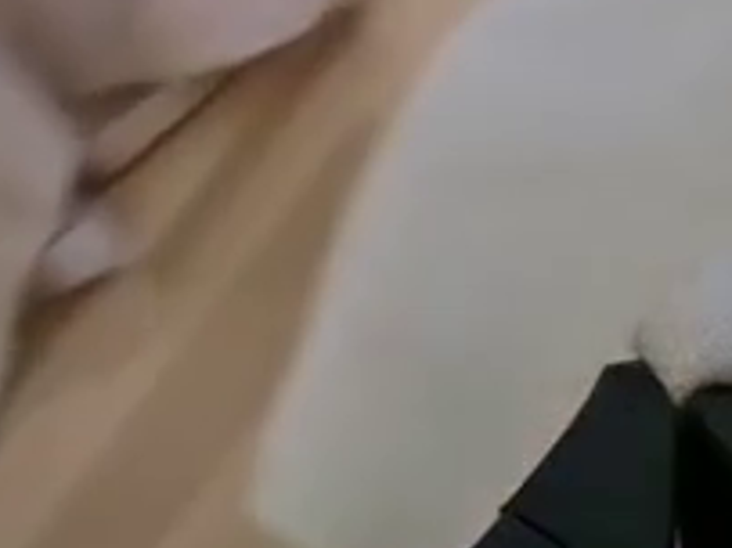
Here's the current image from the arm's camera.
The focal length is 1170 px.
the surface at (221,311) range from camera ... 369 mm
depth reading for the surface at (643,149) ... 303 mm
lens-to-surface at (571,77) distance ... 327 mm
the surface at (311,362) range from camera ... 338 mm
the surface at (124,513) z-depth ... 353 mm
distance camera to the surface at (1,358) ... 398 mm
